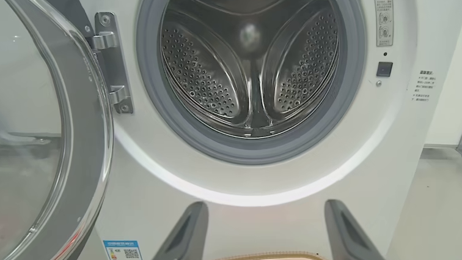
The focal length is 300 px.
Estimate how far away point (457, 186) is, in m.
1.003
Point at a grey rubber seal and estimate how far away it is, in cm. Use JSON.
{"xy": [240, 151], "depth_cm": 48.3}
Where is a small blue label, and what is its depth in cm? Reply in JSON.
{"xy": [123, 252], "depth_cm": 54.9}
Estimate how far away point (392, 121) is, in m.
0.450
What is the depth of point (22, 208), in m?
0.274
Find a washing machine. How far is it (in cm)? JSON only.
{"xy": [123, 81], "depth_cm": 41.3}
